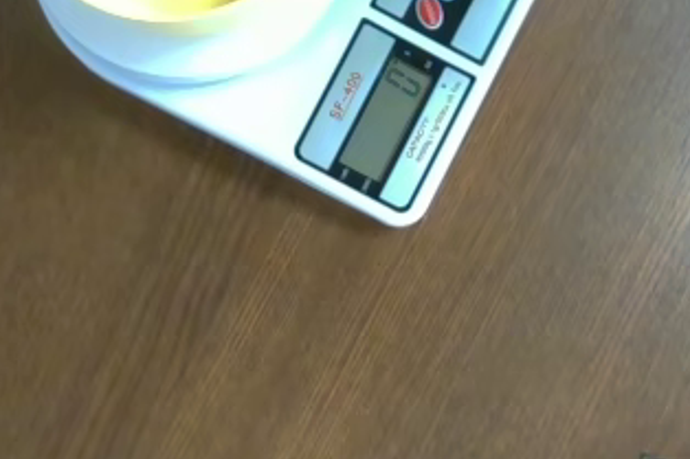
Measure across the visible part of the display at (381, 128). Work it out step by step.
True size: about 5.1 cm
Opposite edges: (360, 171), (412, 67)
Apparent size = sqrt((412 - 360)^2 + (171 - 67)^2) = 116 px
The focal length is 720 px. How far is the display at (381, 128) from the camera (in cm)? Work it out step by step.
Distance = focal length * true size / apparent size = 720 * 5.1 / 116 = 31.7 cm
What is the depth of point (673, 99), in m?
0.318
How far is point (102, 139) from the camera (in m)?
0.335
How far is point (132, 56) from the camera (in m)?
0.297
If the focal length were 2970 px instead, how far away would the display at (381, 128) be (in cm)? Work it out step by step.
Distance = focal length * true size / apparent size = 2970 * 5.1 / 116 = 130.6 cm
